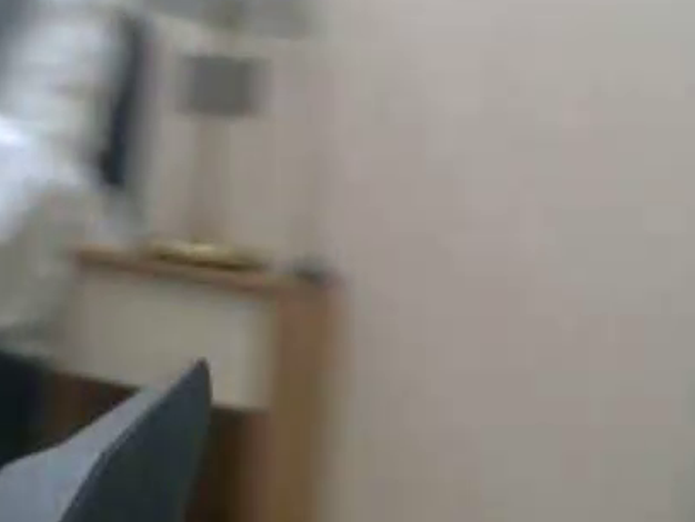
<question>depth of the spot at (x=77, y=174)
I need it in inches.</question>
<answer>67in</answer>
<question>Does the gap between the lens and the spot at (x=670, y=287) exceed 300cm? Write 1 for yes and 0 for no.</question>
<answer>0</answer>
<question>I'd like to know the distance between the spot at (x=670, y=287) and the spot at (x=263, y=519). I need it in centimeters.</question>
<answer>80cm</answer>
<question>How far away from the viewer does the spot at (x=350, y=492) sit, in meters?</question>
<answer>1.70m</answer>
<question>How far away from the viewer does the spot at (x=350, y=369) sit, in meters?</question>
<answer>1.71m</answer>
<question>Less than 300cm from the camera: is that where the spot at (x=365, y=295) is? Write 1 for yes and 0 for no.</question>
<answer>1</answer>
